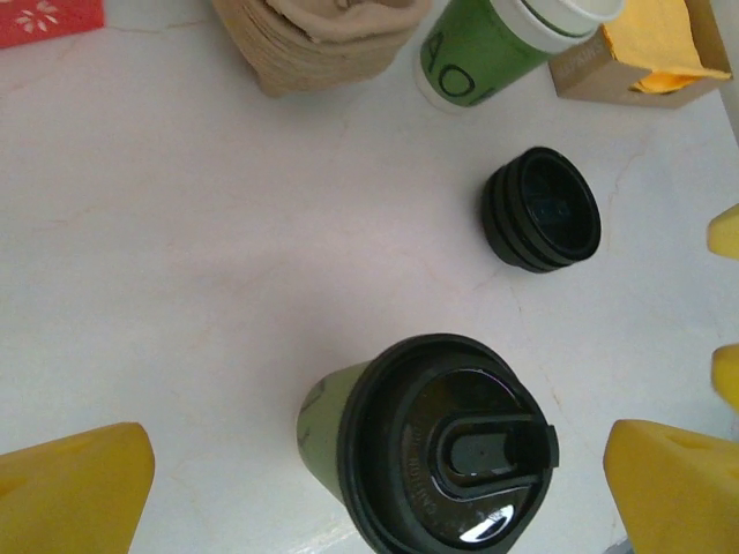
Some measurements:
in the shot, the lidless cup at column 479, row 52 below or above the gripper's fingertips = above
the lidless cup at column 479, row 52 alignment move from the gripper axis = right by 6.8cm and up by 7.6cm
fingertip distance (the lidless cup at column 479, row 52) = 27.7cm
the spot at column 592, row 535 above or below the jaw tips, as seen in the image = below
